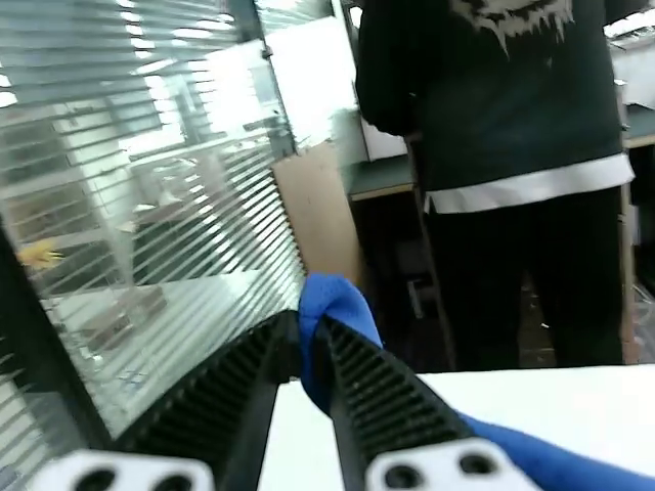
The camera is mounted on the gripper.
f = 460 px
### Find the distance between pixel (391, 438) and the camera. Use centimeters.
8.4

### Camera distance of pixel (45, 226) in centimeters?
69.3

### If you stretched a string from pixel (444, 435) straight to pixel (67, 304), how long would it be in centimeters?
73.8

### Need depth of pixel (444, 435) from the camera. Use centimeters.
8.3

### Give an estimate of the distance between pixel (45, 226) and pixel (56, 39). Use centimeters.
35.2

